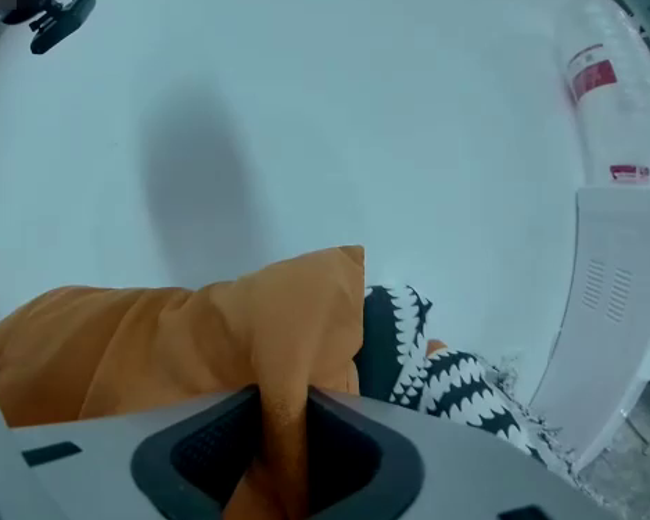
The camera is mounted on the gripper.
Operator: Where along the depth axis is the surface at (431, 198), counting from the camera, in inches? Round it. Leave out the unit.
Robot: 14
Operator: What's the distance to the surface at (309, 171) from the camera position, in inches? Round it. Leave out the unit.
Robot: 13
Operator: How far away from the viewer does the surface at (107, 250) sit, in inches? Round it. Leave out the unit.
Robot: 12
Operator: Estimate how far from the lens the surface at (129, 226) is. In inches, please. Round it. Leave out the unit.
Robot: 12
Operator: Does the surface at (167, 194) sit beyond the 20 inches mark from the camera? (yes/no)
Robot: no
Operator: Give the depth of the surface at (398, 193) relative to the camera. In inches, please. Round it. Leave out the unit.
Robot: 14
